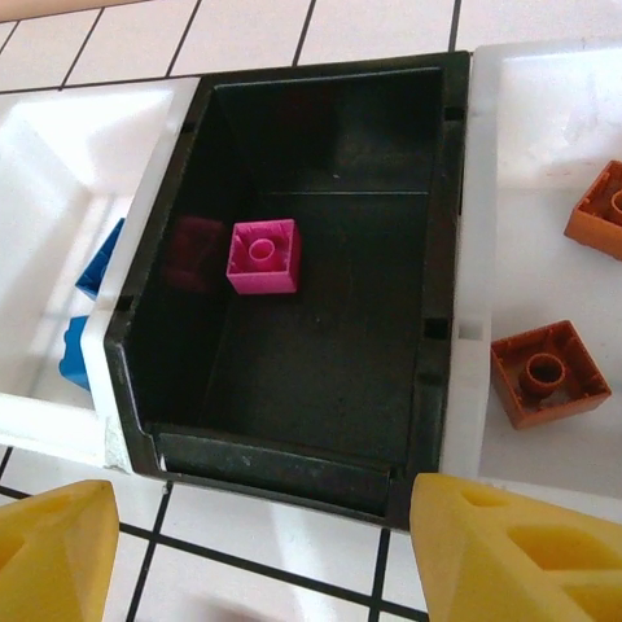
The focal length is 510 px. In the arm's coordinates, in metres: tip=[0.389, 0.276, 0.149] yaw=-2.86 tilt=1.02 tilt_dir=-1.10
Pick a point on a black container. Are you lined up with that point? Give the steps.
Black container: at (276, 454)
Where the gripper would land if lowered vertically: (357, 565)
Offset right in the image: about -0.020 m
Offset up in the image: about 0.035 m
Image right, in the arm's axes = (cos(yaw), sin(yaw)) = (cos(-2.86), sin(-2.86)) = (-0.961, -0.278)
Image up, in the arm's axes = (-sin(yaw), cos(yaw)) = (0.278, -0.961)
Move = offset right * image right + offset up * image up = -0.020 * (-0.961, -0.278) + 0.035 * (0.278, -0.961) = (0.029, -0.028) m
New position = tip + move = (0.389, 0.276) + (0.029, -0.028) = (0.418, 0.248) m
Length of the move = sqrt(0.029^2 + (-0.028)^2) = 0.040 m
Lined up (within 0.02 m)? 0.040 >= 0.02, so no
